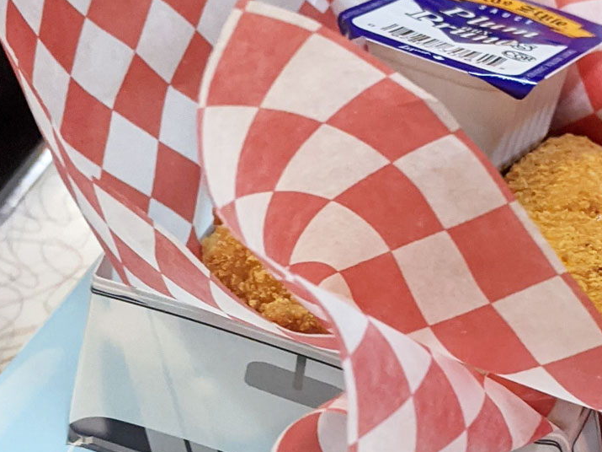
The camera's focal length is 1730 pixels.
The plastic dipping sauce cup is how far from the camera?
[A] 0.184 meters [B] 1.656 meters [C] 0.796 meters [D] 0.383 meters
D
